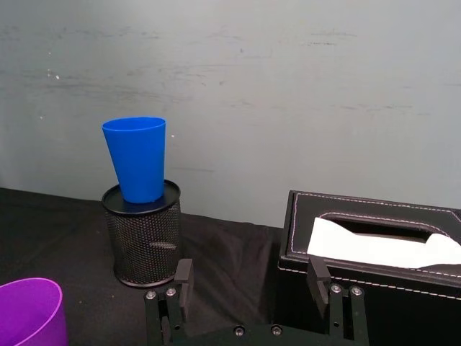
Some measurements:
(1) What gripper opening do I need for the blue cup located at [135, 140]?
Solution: About 52 mm
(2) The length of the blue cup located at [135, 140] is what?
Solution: About 97 mm
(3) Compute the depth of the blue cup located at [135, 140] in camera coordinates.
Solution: About 268 mm
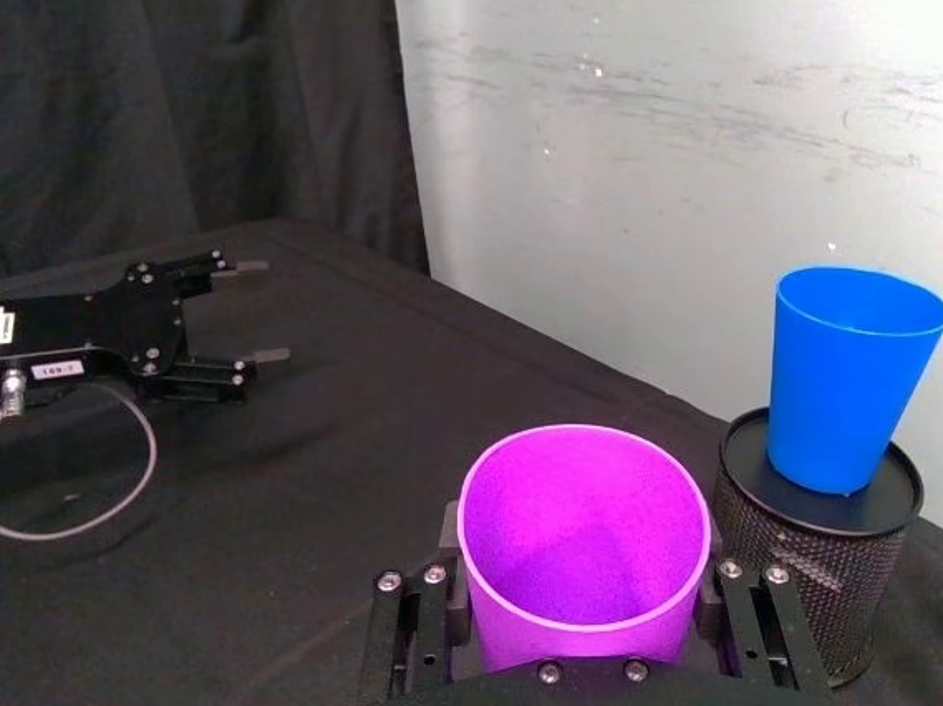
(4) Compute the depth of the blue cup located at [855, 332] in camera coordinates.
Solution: About 232 mm
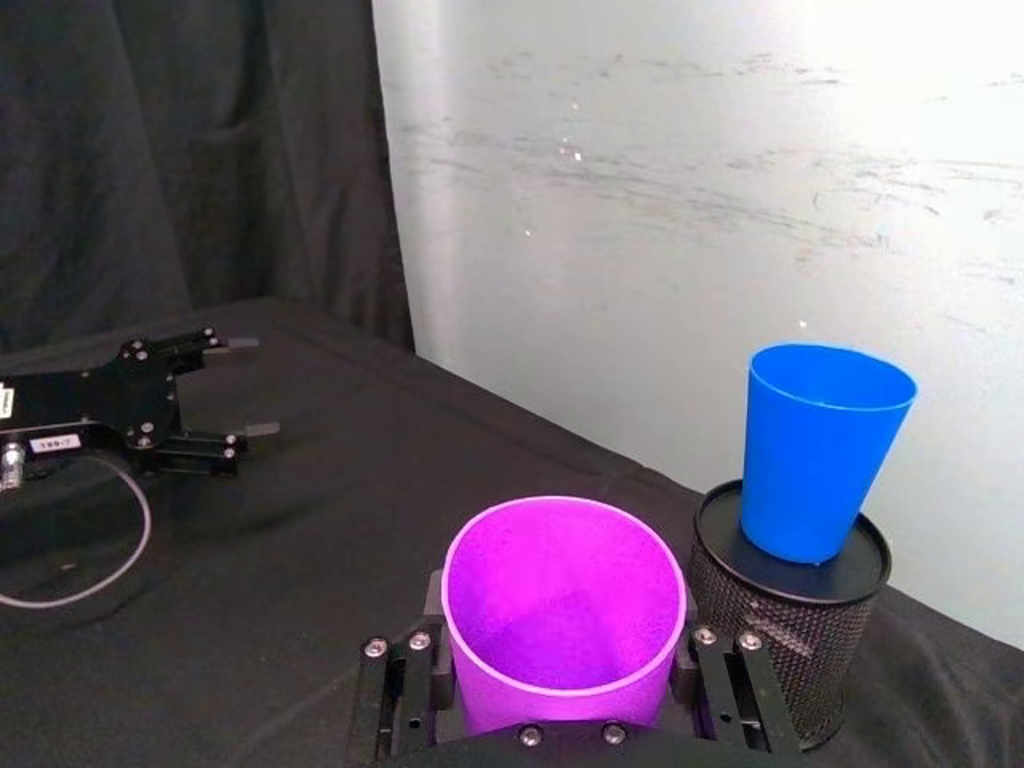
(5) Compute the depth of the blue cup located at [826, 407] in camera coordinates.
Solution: About 233 mm
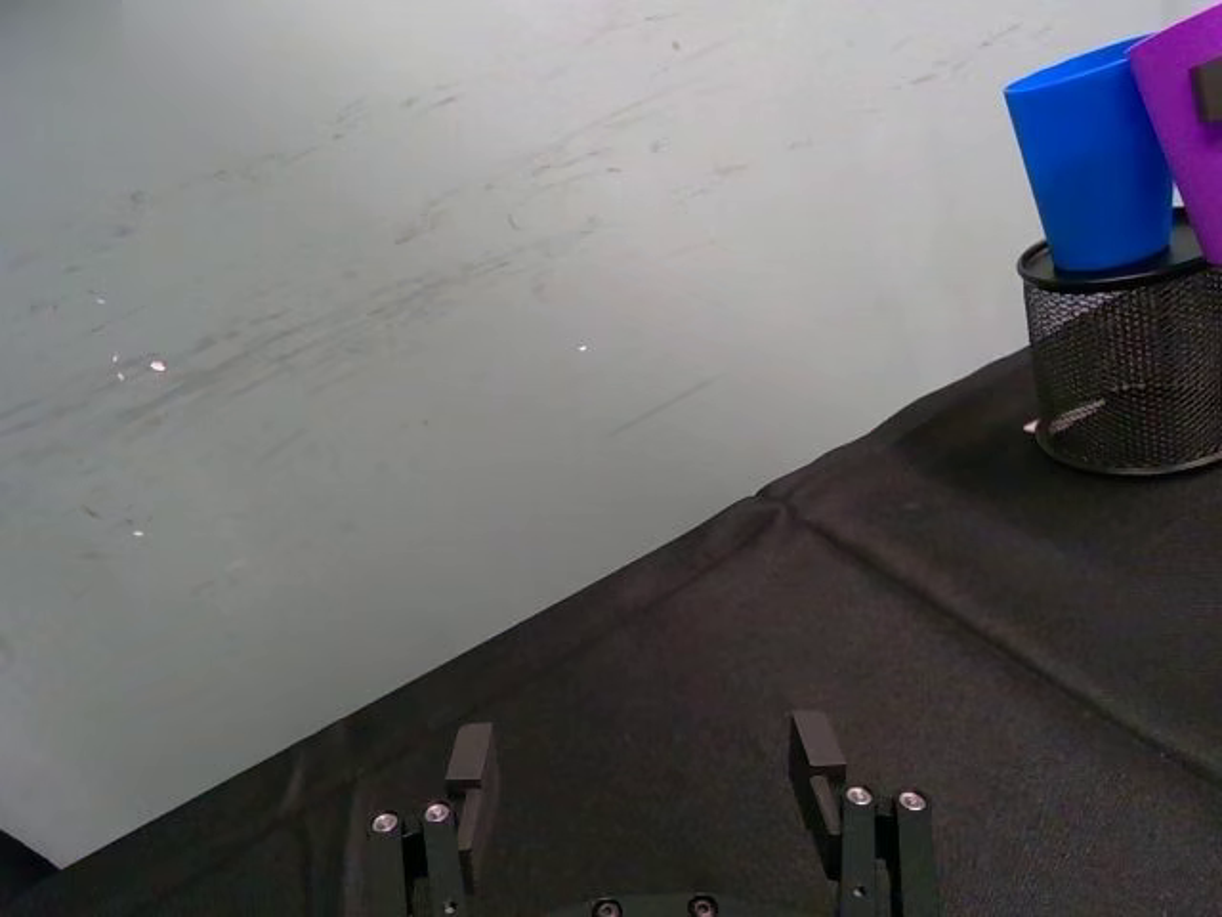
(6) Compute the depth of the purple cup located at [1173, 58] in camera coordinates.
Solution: About 266 mm
